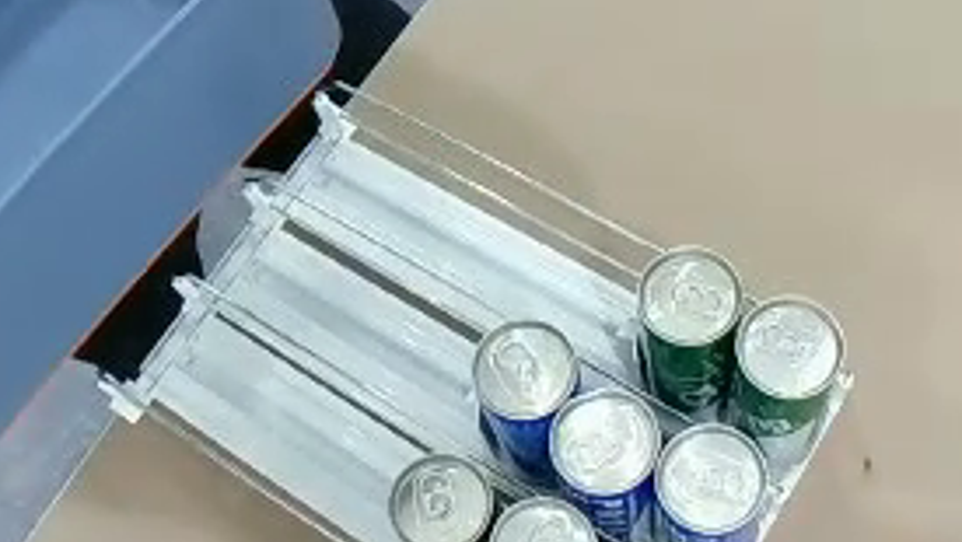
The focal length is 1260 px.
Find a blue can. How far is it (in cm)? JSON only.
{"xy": [603, 431], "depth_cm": 57.8}
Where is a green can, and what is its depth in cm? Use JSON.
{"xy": [788, 351], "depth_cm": 58.2}
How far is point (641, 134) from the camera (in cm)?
79.8
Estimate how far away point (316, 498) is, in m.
0.73
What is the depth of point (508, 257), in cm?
77.1
